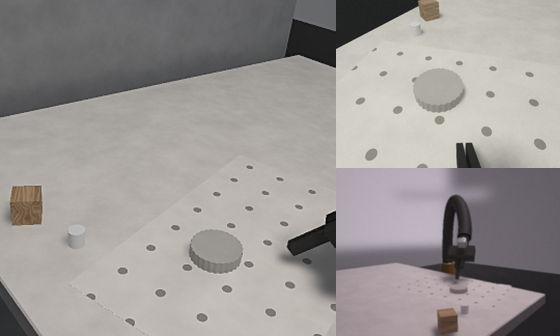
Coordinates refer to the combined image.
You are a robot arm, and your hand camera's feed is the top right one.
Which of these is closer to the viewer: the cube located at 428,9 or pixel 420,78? pixel 420,78
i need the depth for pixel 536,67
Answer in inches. 8.6
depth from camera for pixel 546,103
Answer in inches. 6.8
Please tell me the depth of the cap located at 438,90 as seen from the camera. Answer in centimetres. 17.0
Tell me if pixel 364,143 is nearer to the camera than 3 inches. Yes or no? No
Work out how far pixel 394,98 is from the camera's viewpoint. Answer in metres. 0.181
